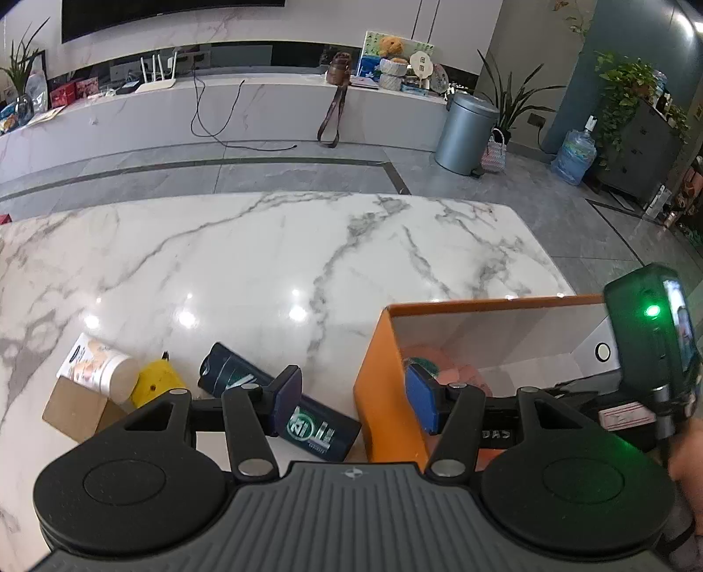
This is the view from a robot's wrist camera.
For the log: distance between the spot at column 205, row 353 and the dark blue-green bottle at column 320, row 430? Tell me briefly.
Approximately 13.4 cm.

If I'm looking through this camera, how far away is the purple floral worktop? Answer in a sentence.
I can't find the purple floral worktop in this picture.

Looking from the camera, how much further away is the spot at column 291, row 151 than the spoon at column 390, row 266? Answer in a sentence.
The camera can't see the spoon from here.

Locate a white printed cylinder and estimate the distance from the camera (centimeters).
column 96, row 367, 20.4 cm

What is the depth value of the spot at column 314, row 60? Answer in a sentence.
It's roughly 142.4 cm from the lens.

